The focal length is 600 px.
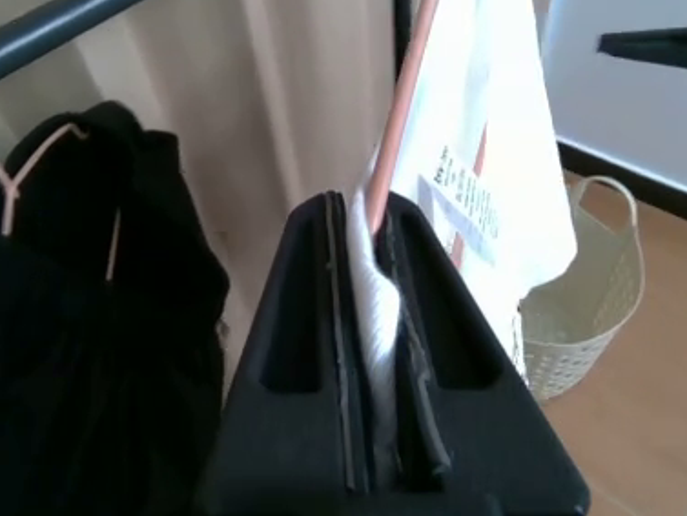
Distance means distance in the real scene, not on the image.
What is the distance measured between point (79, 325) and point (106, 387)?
0.144ft

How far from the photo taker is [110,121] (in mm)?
476

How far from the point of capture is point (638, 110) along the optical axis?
1479 millimetres

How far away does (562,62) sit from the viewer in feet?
4.93

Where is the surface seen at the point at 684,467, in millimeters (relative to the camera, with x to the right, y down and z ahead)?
(702, 433, 1257)

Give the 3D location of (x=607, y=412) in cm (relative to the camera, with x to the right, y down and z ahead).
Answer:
(58.2, 34.3, 133.8)

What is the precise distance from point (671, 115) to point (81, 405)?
151.2 cm

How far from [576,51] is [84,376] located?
1.45 meters

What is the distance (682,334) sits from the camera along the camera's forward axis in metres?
1.44

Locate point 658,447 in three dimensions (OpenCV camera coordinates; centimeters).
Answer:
(66.5, 40.2, 128.5)

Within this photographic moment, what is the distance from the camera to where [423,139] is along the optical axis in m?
0.14

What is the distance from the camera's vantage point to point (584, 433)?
1314mm

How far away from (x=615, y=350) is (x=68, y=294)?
4.462 ft

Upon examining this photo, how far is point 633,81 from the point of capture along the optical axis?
1.43m

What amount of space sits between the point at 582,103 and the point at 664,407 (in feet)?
2.53

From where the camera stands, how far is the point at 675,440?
4.236 feet

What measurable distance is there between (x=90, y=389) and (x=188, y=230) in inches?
7.86

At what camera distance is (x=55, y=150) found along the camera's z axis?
418 mm
